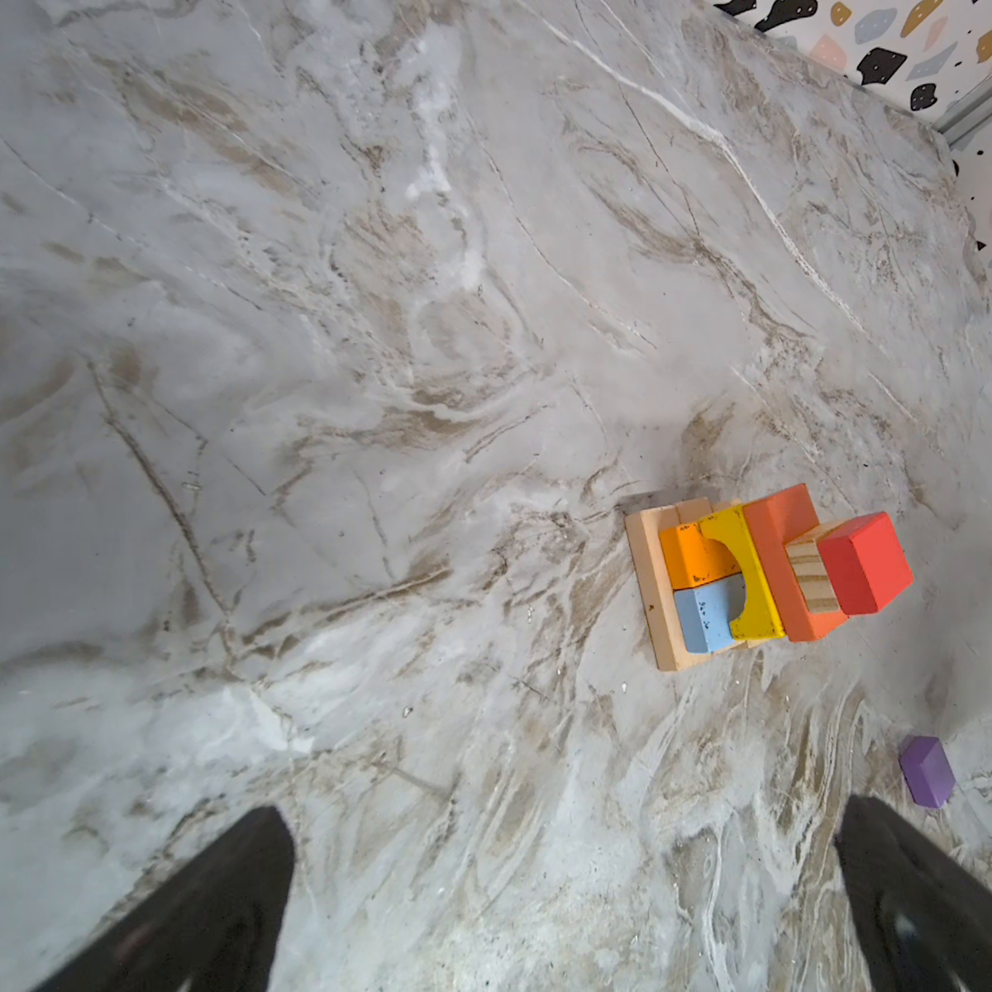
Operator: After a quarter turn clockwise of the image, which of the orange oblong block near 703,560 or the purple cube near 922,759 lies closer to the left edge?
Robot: the purple cube
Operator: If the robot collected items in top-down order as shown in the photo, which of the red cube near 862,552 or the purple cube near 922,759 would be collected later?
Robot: the purple cube
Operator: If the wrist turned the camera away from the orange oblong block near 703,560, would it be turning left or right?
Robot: left
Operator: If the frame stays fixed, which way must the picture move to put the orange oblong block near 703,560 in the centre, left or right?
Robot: left
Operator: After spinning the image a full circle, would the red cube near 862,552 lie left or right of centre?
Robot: right
